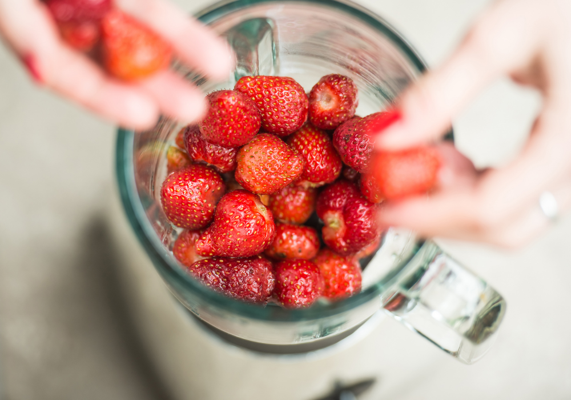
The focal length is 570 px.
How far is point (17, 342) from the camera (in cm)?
31.6
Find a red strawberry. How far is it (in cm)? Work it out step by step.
Location: (237, 277)
Endpoints: (188, 268), (274, 284)
Size in the image = √((274 - 188)² + (284 - 268)²) = 87 px
Actual size ≈ 3.6 cm
Depth = focal length · actual size / size in the image = 570 · 3.6 / 87 = 23.6 cm
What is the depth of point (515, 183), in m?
0.186
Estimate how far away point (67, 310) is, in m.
0.315
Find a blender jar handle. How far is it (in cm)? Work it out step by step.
Location: (445, 303)
Endpoints: (402, 270), (493, 341)
Size in the image = √((493 - 402)² + (341 - 270)²) = 115 px
Actual size ≈ 4.9 cm
Depth = focal length · actual size / size in the image = 570 · 4.9 / 115 = 24.3 cm
